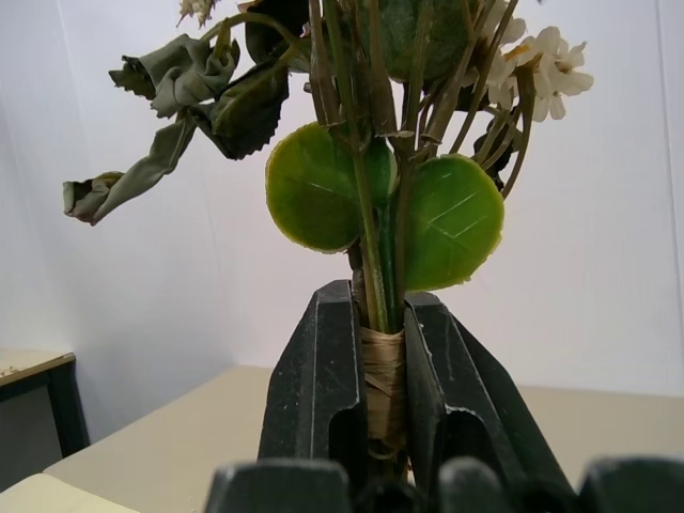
Prompt: camera to point x=377, y=75 distance pls
Use a full sentence.
Response: The camera sees point x=377, y=75 at a depth of 7.9 centimeters.

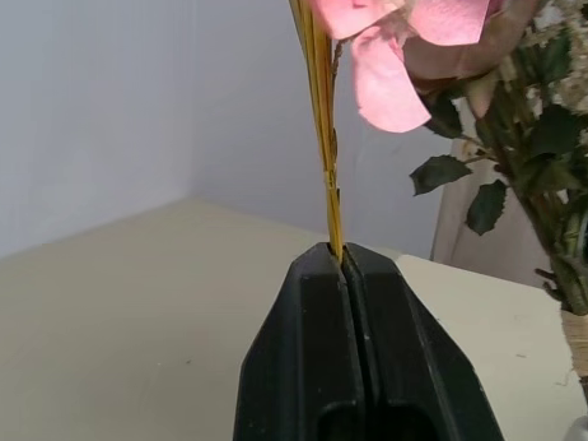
Prompt: camera to point x=327, y=264 distance pls
Use a full sentence.
Response: The camera sees point x=327, y=264 at a depth of 8.3 centimeters.

